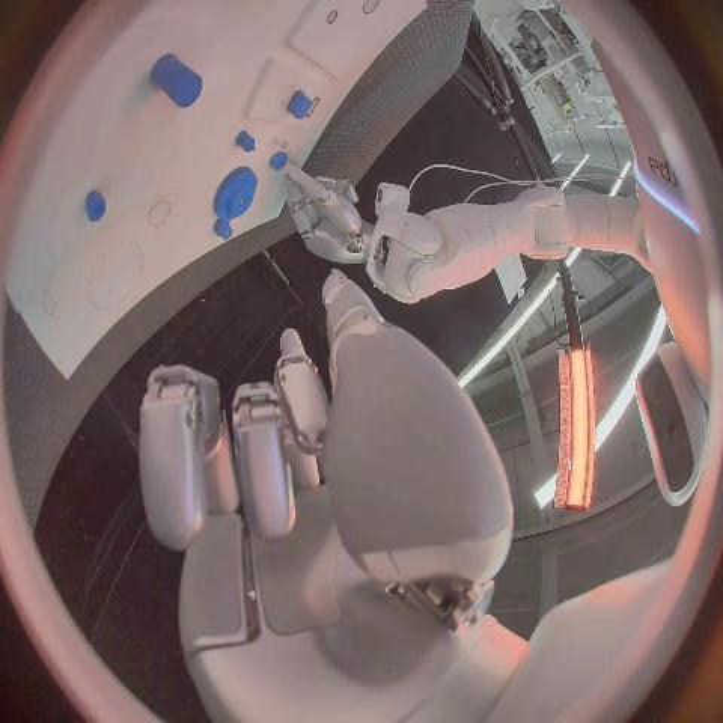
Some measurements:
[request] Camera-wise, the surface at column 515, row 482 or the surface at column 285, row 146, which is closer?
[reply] surface at column 285, row 146
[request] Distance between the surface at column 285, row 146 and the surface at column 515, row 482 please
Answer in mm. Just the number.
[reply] 3407
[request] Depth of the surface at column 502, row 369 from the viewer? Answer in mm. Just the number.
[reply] 2595
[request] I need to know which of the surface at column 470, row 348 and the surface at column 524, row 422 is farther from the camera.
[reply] surface at column 524, row 422
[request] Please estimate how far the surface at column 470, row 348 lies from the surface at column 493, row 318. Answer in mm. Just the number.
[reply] 213
